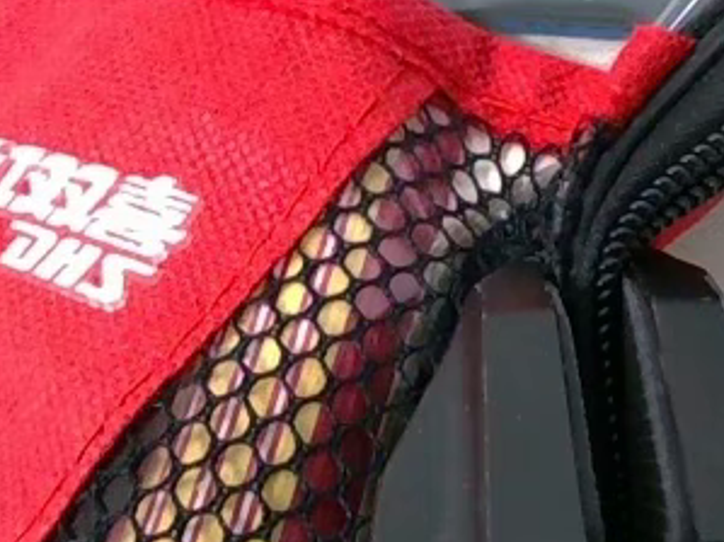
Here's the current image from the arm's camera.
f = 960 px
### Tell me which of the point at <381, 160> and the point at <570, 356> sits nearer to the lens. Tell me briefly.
Should be the point at <570, 356>.

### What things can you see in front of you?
A red and black bag with a mesh panel and a zip, something striped behind the mesh, and dark gripper fingers.

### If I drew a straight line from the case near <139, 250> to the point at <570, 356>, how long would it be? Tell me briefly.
Around 5.6 cm, point to point.

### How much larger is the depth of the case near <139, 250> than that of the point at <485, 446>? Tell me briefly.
By about 4.5 cm.

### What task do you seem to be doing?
You seem to be gripping or handling a fabric bag near its zipped edge.

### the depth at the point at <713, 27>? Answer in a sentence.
I'd estimate 8.6 cm.

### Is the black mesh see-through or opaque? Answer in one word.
See-through

